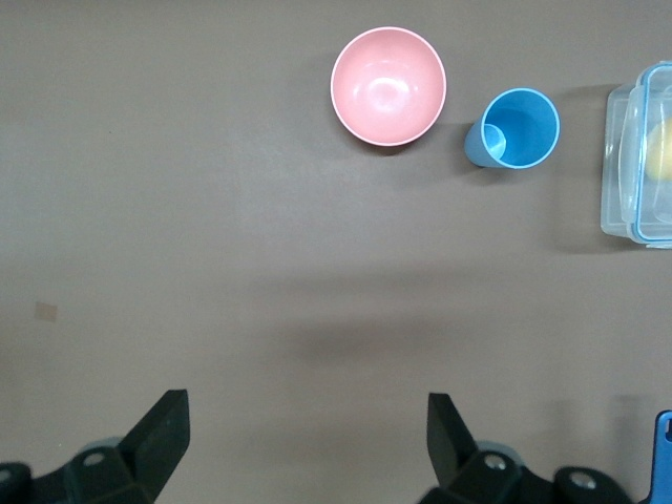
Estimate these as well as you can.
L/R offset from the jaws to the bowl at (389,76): Right: 0.08 m
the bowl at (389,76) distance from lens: 0.50 m
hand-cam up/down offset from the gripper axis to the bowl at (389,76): Up: 0.24 m
